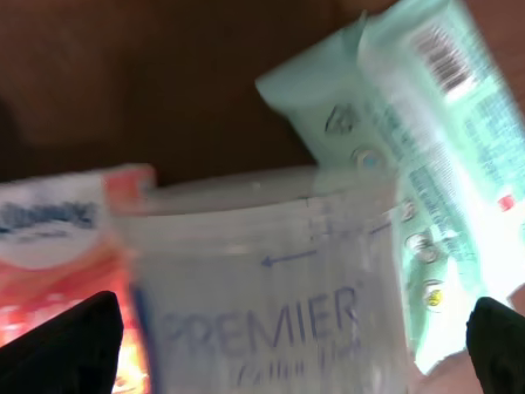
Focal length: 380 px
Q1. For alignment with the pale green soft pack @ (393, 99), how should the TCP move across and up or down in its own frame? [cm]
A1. 3.3 centimetres to the right and 4.1 centimetres up

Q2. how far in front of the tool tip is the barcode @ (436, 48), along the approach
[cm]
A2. 7.5 centimetres

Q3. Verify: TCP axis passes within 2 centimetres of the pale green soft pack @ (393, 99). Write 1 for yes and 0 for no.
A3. 0

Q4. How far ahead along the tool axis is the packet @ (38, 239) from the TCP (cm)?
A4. 2.2 centimetres

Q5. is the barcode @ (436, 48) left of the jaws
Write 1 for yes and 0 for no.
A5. 0

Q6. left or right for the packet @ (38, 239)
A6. Left

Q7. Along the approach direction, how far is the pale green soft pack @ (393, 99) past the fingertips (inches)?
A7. 2.4 inches

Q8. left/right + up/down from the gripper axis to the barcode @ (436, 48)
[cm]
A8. 5.0 centimetres to the right and 5.6 centimetres up

